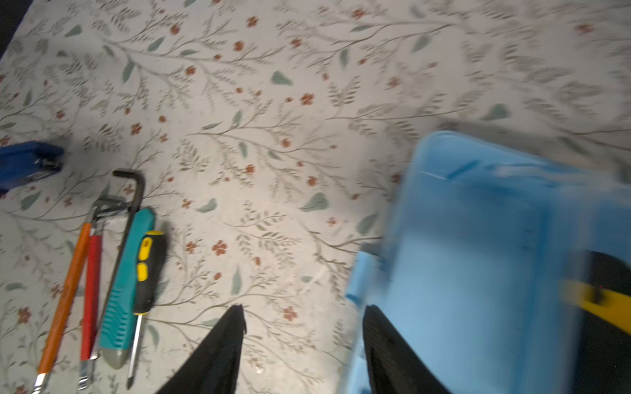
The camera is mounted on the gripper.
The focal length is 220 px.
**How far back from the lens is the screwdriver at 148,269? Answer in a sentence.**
The estimated depth of the screwdriver at 148,269 from the camera is 24.1 cm.

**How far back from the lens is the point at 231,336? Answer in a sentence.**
The estimated depth of the point at 231,336 from the camera is 7.9 cm.

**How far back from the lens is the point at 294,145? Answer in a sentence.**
The estimated depth of the point at 294,145 from the camera is 27.1 cm.

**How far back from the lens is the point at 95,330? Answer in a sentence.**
The estimated depth of the point at 95,330 from the camera is 25.5 cm.

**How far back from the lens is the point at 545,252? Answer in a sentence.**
The estimated depth of the point at 545,252 from the camera is 21.9 cm.

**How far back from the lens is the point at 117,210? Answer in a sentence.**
The estimated depth of the point at 117,210 from the camera is 27.2 cm.

